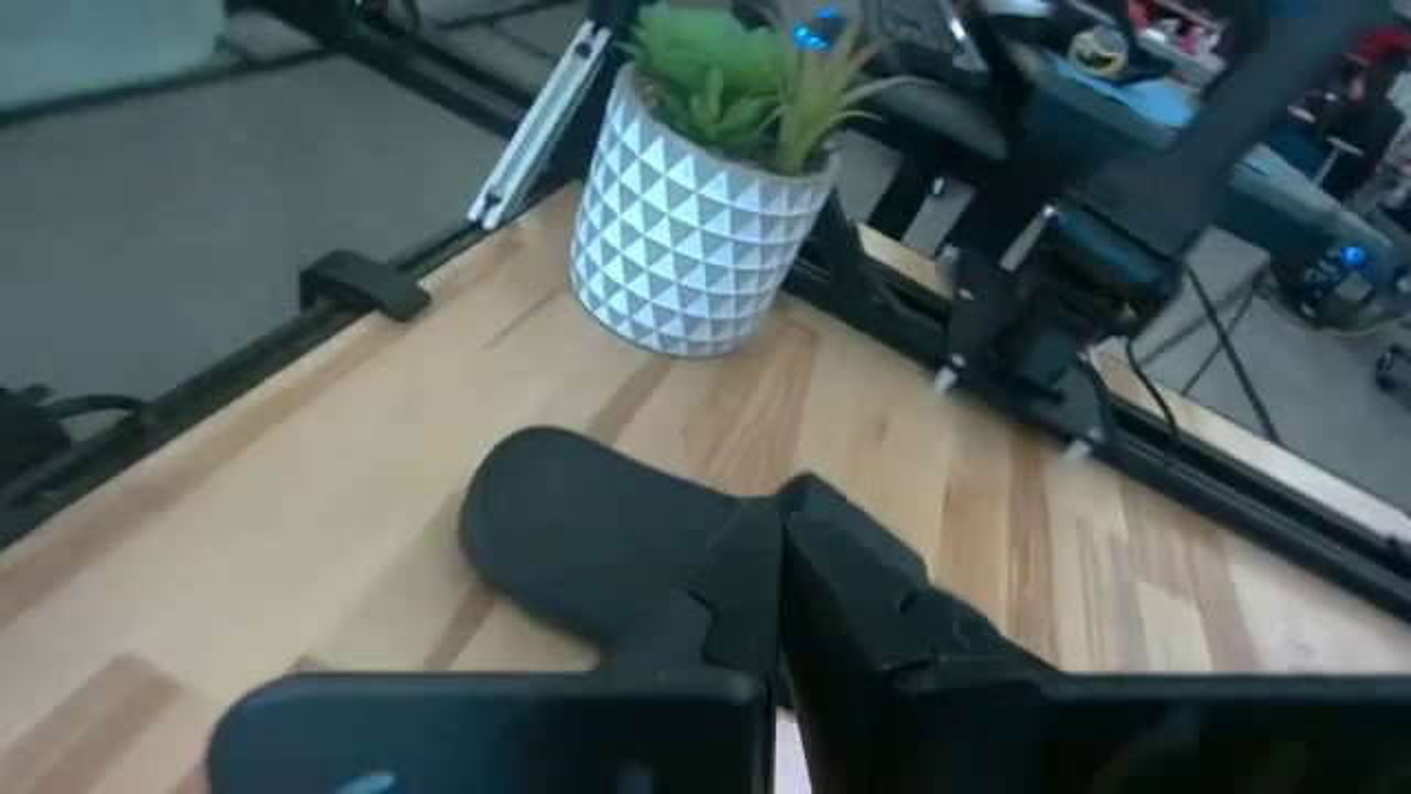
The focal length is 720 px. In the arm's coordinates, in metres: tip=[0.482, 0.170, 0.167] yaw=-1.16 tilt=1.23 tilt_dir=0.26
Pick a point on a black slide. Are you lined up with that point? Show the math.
Black slide: at (587, 541)
Going straight down, the gripper lands: below the picture
Error right in the picture ≈ 0.001 m
Error up in the picture ≈ 0.102 m
Picture right, in the arm's axes = (cos(yaw), sin(yaw)) = (cos(-1.16), sin(-1.16)) = (0.399, -0.917)
Picture up, in the arm's axes = (-sin(yaw), cos(yaw)) = (0.917, 0.399)
Move = error right × picture right + error up × picture up = 0.001 × (0.399, -0.917) + 0.102 × (0.917, 0.399) = (0.094, 0.040) m
Target = tip + move = (0.482, 0.170) + (0.094, 0.040) = (0.576, 0.210) m
Distance to move = √(0.094² + 0.040²) = 0.102 m
Lined up (within 0.02 m)? 0.102 ≥ 0.02, so no
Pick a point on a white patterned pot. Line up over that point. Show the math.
White patterned pot: at (695, 232)
Going straight down, the gripper lands: below the picture
Error right in the picture ≈ 0.019 m
Error up in the picture ≈ 0.262 m
Picture right, in the arm's axes = (cos(yaw), sin(yaw)) = (cos(-1.16), sin(-1.16)) = (0.399, -0.917)
Picture up, in the arm's axes = (-sin(yaw), cos(yaw)) = (0.917, 0.399)
Move = error right × picture right + error up × picture up = 0.019 × (0.399, -0.917) + 0.262 × (0.917, 0.399) = (0.248, 0.087) m
Target = tip + move = (0.482, 0.170) + (0.248, 0.087) = (0.730, 0.257) m
Distance to move = √(0.248² + 0.087²) = 0.263 m
Lined up before moving (within 0.02 m)? 0.263 ≥ 0.02, so no
